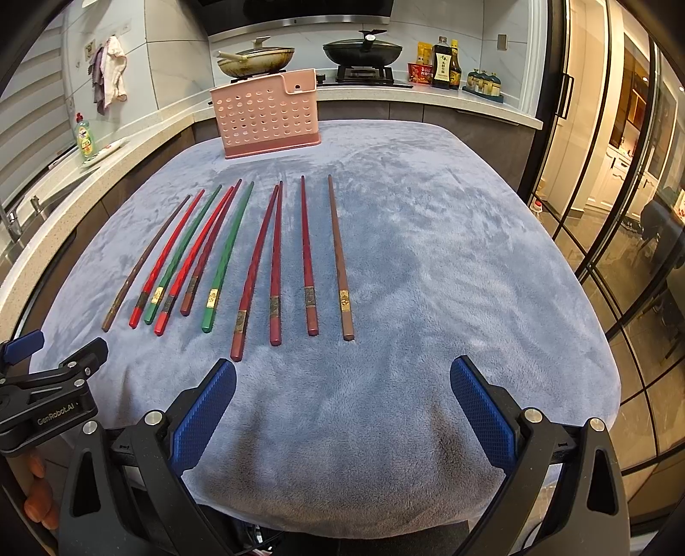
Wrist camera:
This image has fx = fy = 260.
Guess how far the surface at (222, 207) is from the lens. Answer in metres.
Roughly 0.300 metres.
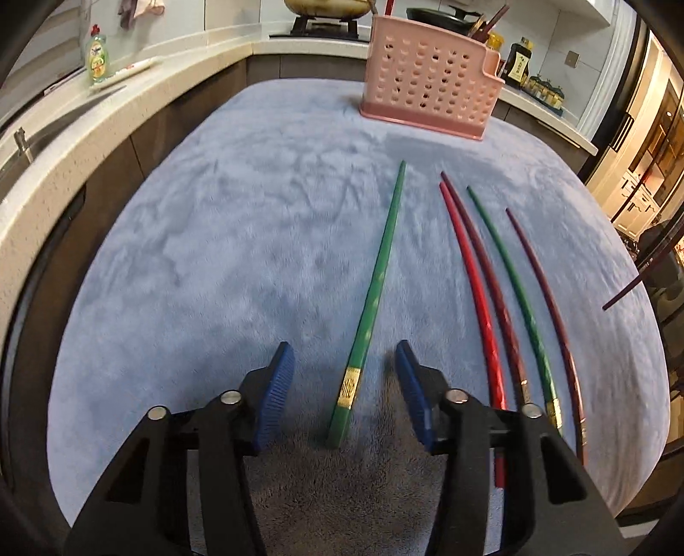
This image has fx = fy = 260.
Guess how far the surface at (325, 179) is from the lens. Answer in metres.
Roughly 0.203 metres.
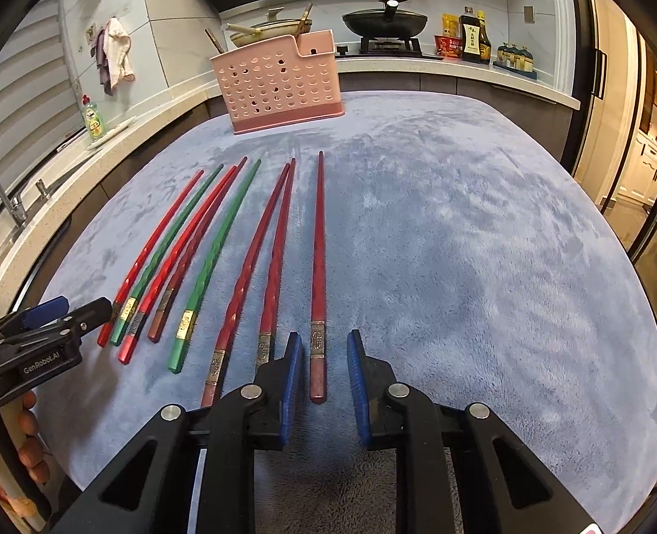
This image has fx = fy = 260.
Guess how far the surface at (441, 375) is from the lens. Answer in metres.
Roughly 0.105 metres.
